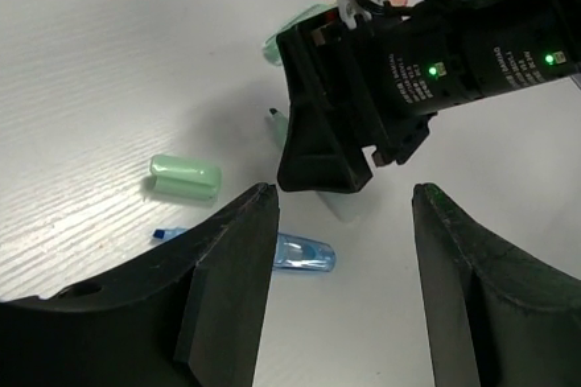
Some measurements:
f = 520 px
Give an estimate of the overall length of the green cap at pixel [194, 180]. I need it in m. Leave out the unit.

0.042

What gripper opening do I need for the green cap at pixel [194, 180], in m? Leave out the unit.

0.024

